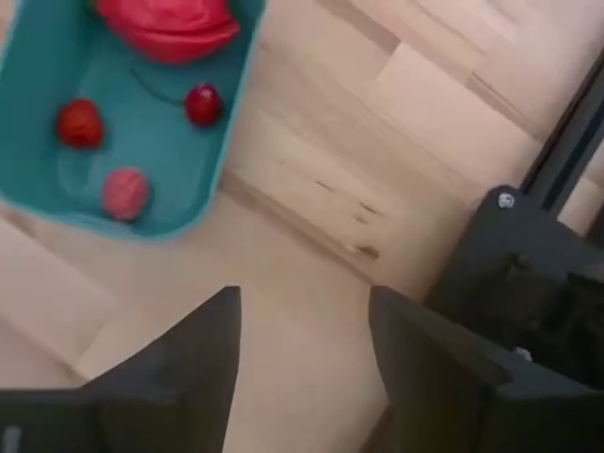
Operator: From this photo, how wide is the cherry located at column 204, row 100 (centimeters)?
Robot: Just about 2.1cm.
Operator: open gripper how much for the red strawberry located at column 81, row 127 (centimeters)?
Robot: Somewhere near 2.3cm.
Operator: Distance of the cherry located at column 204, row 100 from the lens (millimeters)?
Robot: The camera is 227mm from the cherry located at column 204, row 100.
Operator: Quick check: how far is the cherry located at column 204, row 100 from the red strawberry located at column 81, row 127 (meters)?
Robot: About 0.068m, straight-line.
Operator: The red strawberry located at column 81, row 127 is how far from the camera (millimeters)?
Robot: Roughly 219mm.
